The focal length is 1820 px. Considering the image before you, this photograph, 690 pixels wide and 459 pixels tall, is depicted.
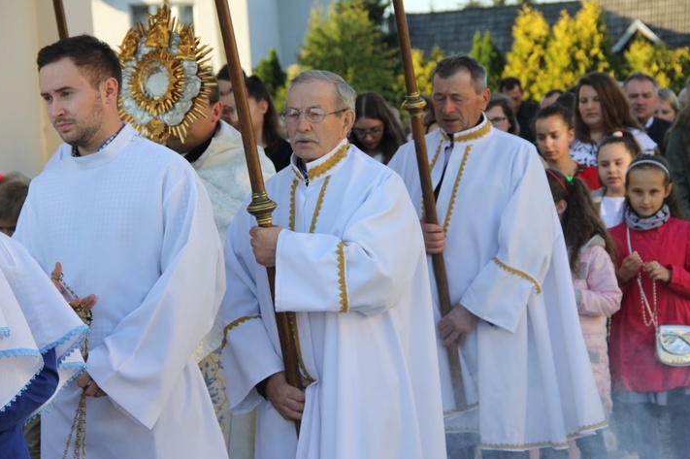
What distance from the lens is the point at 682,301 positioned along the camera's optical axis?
949 cm

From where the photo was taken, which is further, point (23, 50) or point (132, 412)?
point (23, 50)

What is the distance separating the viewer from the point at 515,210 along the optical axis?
8.16 metres

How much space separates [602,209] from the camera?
10410 millimetres

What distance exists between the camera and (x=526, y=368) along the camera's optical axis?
8480 millimetres

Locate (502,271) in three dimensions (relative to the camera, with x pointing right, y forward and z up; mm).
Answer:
(707, 8164, -188)

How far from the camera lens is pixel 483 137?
28.2ft

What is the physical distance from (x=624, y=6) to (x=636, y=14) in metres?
0.96

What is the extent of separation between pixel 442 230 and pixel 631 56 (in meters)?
32.4

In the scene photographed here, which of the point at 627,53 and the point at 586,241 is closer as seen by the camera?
the point at 586,241

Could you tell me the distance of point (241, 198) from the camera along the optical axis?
26.6ft

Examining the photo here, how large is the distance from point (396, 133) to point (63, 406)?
5245 mm

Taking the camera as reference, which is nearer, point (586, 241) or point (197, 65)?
point (197, 65)

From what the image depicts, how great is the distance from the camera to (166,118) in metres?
7.71

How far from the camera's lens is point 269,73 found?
122ft

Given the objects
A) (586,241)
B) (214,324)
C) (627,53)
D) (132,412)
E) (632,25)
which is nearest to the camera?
(132,412)

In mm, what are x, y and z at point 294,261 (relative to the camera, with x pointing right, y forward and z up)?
(-178, 6400, -113)

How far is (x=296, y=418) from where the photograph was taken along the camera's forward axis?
674 cm

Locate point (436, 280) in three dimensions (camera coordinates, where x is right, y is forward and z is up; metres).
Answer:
(0.42, 8.33, -0.24)

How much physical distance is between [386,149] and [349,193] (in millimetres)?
4319

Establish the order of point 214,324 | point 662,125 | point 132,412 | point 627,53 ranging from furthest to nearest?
point 627,53, point 662,125, point 214,324, point 132,412

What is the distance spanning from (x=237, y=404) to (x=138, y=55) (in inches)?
66.1

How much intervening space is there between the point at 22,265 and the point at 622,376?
540 centimetres
